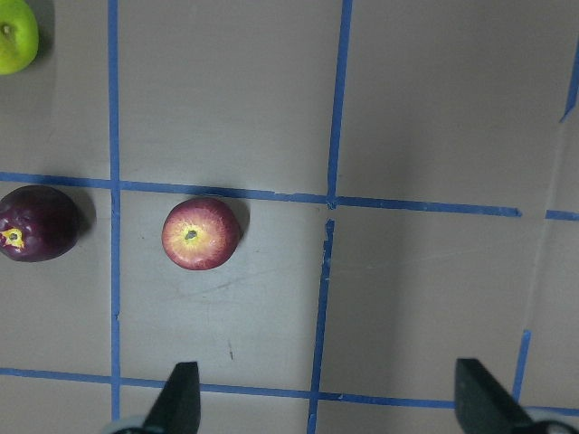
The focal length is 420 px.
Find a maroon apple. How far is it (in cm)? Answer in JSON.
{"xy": [35, 223], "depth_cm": 40.2}
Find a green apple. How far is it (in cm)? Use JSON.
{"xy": [14, 33], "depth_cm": 39.3}
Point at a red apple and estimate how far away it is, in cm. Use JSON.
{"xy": [201, 234], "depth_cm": 40.9}
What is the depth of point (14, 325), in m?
0.496
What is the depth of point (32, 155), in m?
0.460
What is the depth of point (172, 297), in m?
0.486
